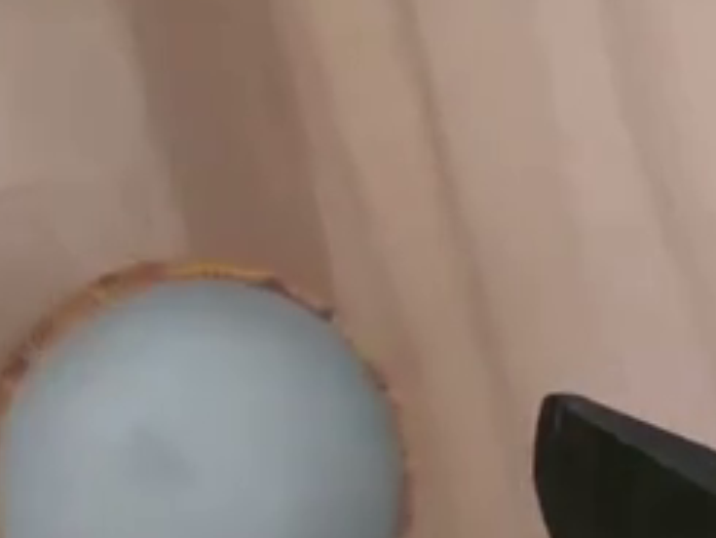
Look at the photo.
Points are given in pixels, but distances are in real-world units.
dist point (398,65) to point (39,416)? 9.2 cm
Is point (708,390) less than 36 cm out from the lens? yes
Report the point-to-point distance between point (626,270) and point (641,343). 1.3 cm
